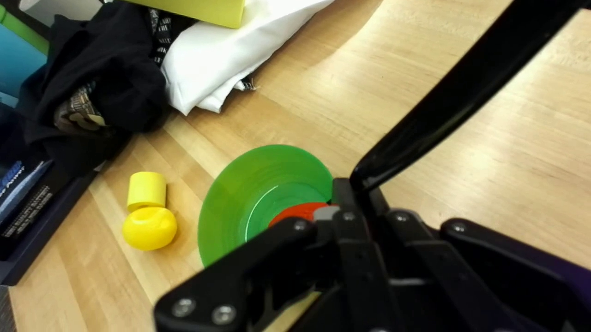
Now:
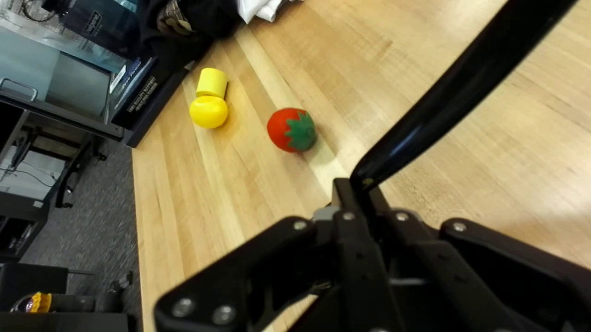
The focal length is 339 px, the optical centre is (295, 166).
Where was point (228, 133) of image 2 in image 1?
[181, 252]
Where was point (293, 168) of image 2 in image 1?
hidden
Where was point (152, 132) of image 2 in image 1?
[46, 259]
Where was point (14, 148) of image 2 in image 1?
out of view
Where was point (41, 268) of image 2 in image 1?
out of view
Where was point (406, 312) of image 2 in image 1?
on the gripper
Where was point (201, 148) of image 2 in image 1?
[138, 276]
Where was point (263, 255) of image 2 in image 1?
on the gripper
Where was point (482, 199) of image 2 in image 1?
hidden
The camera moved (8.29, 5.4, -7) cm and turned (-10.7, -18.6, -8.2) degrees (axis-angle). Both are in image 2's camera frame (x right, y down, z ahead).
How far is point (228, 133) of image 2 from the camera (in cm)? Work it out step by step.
Match in image 1: (181, 252)
Lens distortion: small
Corrected for the turn = (181, 252) rotated by (10.7, 18.6, 8.2) degrees = (291, 176)
Shift in x = 291 - 228 = 63 px
Pixels from centre = 291 - 295 = -4 px
Depth = (focal length * move right - pixels from centre * move ahead) / shift = (339 * 8.29 - (-4) * (-7)) / 63 = (2810.31 - 28) / 63 = 2782.31 / 63 = 44.2 cm
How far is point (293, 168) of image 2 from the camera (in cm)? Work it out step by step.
Match in image 1: hidden, so can't triangulate
Depth: about 34.2 cm
